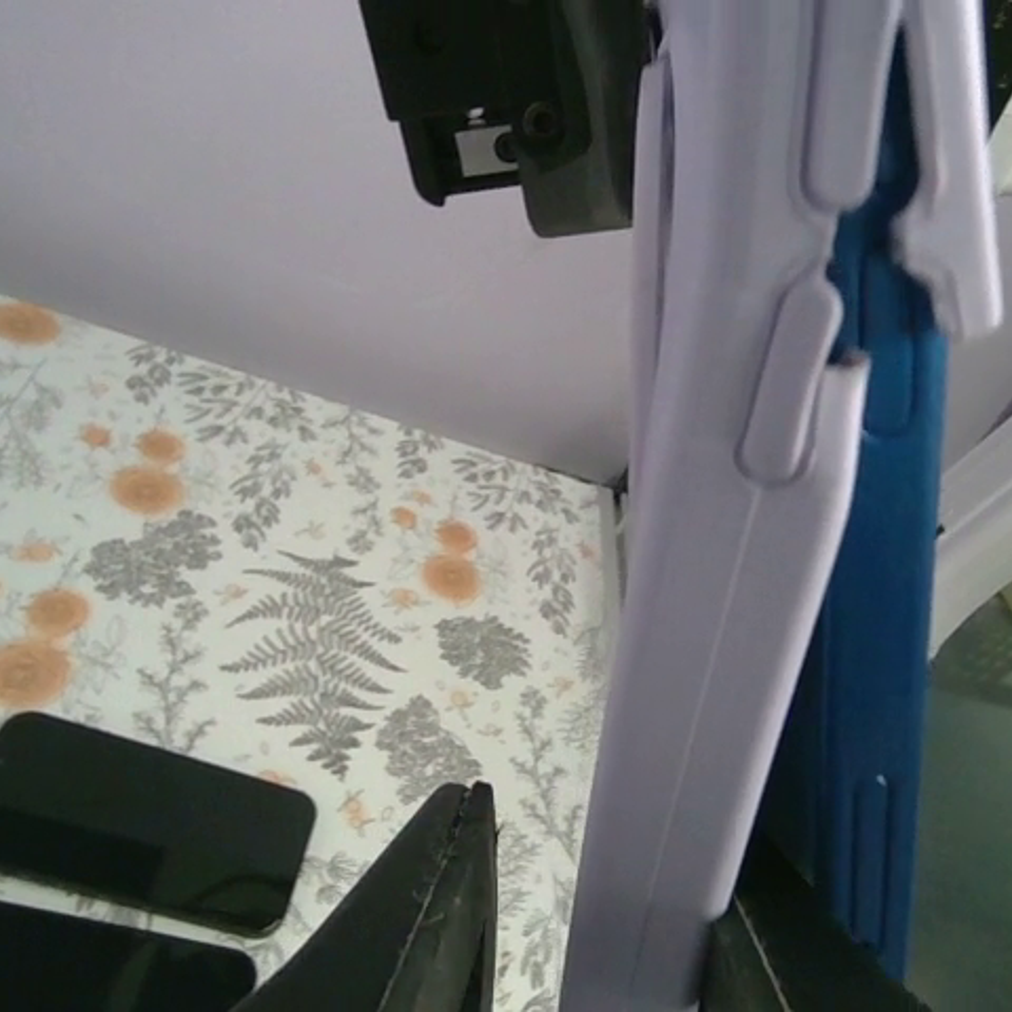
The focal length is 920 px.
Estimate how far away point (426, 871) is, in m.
0.071
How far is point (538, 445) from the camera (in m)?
0.796
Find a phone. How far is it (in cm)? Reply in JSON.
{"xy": [89, 812], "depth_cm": 39.7}
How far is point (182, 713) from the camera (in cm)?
45.8
